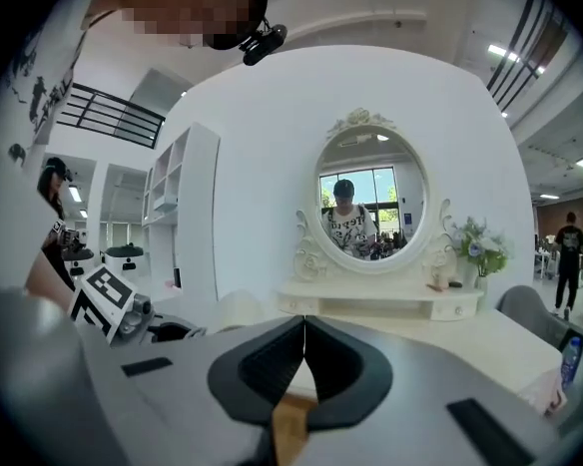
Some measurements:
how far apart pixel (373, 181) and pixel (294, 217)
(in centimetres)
35.6 centimetres
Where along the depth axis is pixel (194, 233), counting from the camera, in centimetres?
83.1 centimetres
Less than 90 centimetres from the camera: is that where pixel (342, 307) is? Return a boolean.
true
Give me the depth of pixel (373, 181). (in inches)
20.6 inches
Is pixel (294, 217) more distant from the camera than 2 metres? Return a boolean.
false
